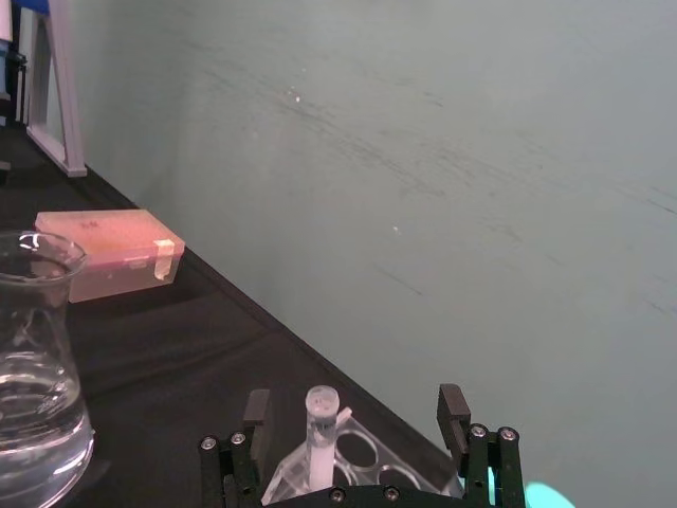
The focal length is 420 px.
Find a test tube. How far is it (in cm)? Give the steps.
Location: (323, 397)
Endpoints: (307, 438), (335, 438)
Apparent size = 335 - 307 = 28 px
Actual size ~ 1.5 cm
Depth = focal length * actual size / apparent size = 420 * 1.5 / 28 = 22.5 cm
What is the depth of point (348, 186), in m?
0.802
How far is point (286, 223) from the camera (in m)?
0.892
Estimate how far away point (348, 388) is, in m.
0.443
